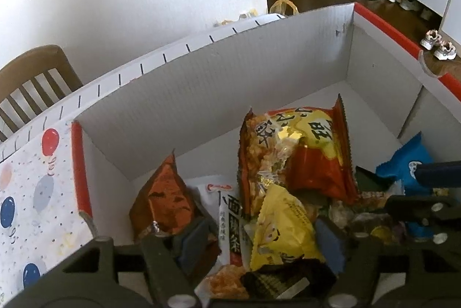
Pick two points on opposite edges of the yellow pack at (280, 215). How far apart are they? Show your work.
Real span ≈ 5.2 cm
Edge pixels: (276, 184), (286, 261)
Apparent span = √((286 - 276)² + (261 - 184)²) = 78 px
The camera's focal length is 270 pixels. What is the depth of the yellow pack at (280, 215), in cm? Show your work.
Distance from the camera = focal length · real span / apparent span = 270 · 5.2 / 78 = 18.0 cm
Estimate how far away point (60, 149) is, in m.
0.299
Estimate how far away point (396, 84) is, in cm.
22.6
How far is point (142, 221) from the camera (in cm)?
18.9
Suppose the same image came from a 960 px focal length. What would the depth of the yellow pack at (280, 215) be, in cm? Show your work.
Distance from the camera = focal length · real span / apparent span = 960 · 5.2 / 78 = 64.0 cm
